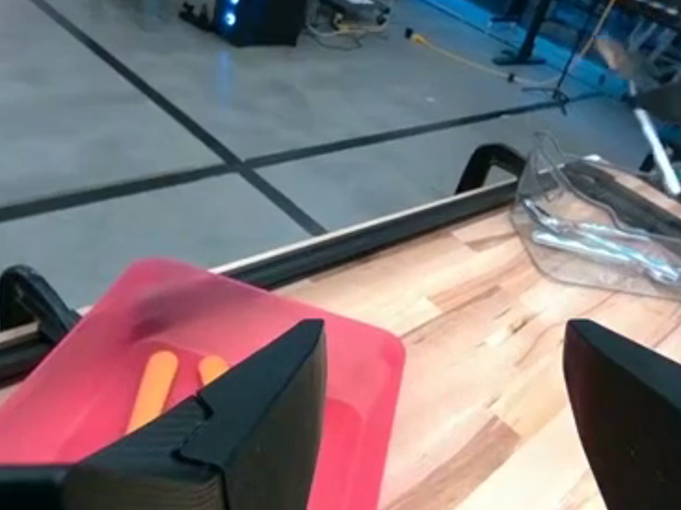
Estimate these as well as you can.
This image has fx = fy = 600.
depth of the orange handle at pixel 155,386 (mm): 383
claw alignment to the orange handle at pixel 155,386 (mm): 161 left / 162 down
